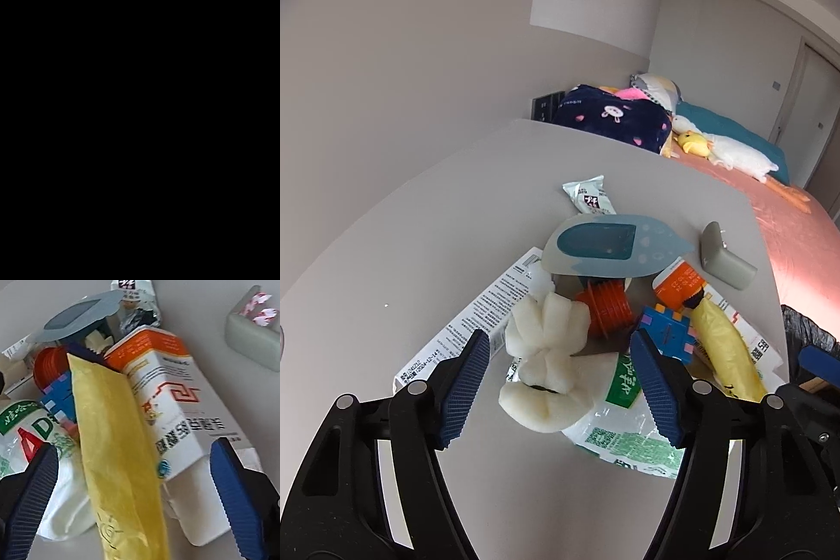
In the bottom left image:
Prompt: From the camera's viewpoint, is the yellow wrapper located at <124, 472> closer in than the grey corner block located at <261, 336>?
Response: Yes.

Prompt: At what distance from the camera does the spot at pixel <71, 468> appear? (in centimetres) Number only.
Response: 16

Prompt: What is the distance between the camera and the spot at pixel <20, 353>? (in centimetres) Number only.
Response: 25

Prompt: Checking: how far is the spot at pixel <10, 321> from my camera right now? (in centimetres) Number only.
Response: 35

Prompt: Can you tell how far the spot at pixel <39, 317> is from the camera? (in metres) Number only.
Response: 0.33

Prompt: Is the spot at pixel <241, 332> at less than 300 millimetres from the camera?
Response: Yes.

